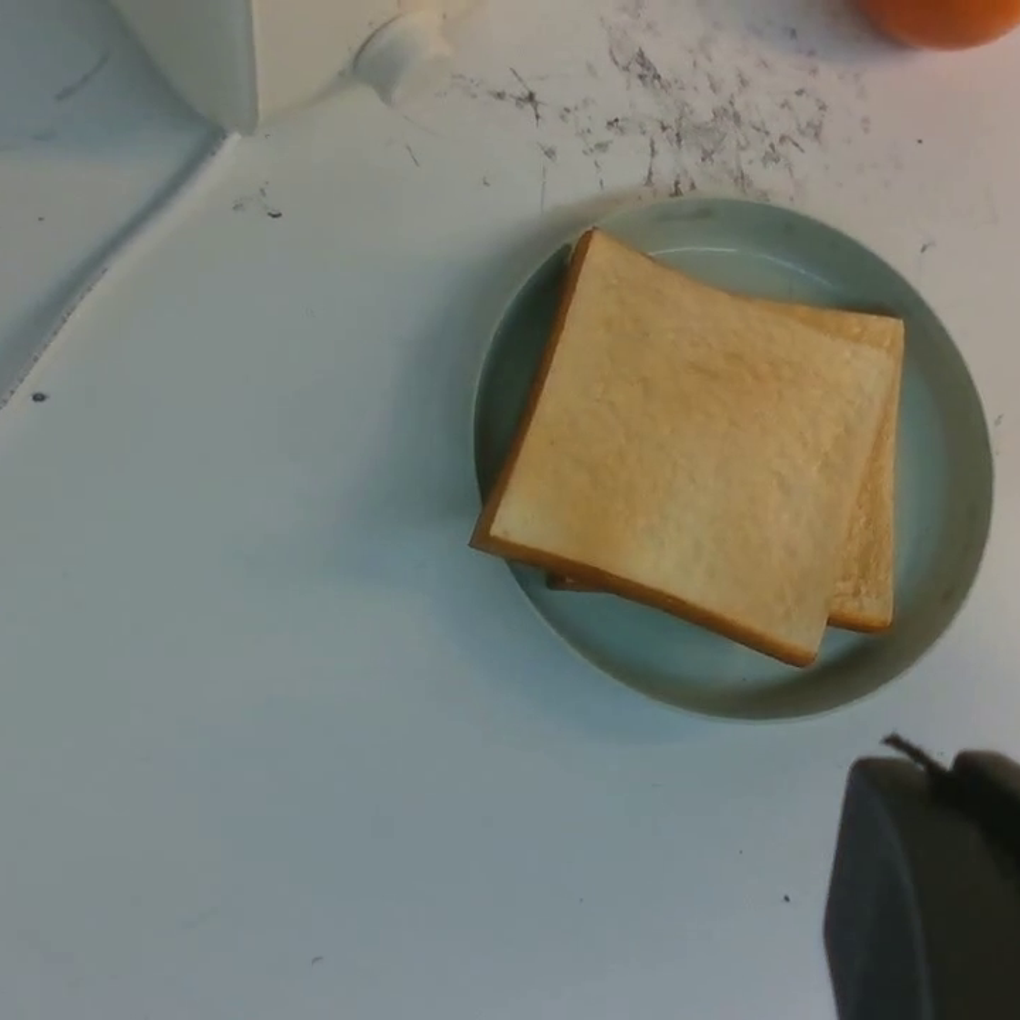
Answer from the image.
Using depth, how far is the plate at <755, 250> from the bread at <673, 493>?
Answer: 11.5 cm
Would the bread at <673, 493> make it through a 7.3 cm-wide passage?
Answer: No
